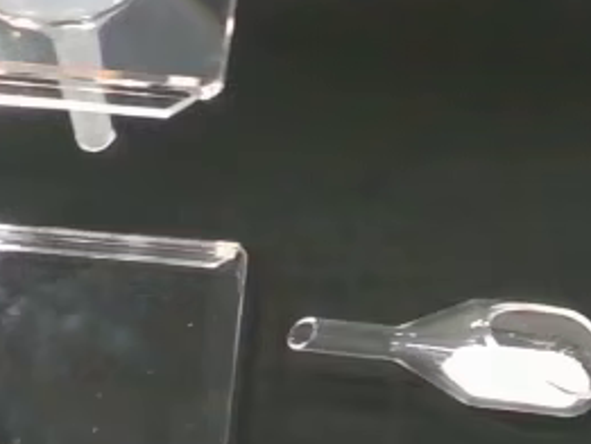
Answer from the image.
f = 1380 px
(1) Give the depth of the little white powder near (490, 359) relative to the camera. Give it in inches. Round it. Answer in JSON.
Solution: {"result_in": 18}
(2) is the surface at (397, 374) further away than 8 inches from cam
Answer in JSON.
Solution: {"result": true}
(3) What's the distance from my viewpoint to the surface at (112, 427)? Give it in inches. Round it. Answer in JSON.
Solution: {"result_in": 18}
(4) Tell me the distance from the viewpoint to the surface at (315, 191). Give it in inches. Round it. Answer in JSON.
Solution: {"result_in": 20}
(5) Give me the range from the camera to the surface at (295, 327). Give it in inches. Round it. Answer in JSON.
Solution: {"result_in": 18}
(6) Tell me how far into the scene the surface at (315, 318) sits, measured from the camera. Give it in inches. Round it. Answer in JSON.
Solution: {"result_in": 19}
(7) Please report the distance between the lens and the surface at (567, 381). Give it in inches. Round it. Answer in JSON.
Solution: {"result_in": 18}
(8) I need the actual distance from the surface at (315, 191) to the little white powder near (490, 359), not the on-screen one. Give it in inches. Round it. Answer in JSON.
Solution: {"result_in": 4}
